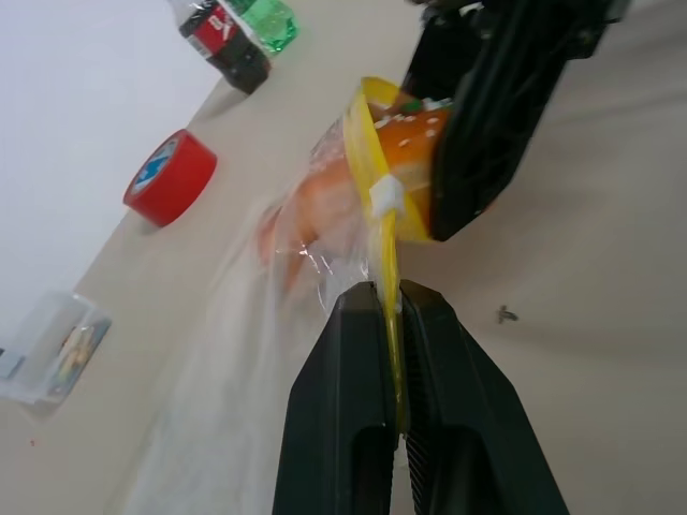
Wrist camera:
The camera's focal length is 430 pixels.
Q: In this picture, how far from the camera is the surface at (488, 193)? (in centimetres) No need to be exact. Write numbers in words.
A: Thirteen centimetres
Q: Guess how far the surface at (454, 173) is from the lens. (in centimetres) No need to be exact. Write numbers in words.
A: Twelve centimetres
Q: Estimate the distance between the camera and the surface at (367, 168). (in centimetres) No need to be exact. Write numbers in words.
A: Eleven centimetres
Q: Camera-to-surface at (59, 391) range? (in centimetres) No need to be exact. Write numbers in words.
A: Forty centimetres
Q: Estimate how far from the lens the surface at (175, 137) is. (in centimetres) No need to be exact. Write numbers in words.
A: Fifty-one centimetres
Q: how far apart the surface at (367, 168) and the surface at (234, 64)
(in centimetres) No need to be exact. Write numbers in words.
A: Fifty-one centimetres
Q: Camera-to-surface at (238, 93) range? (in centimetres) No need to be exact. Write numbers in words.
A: Sixty-three centimetres
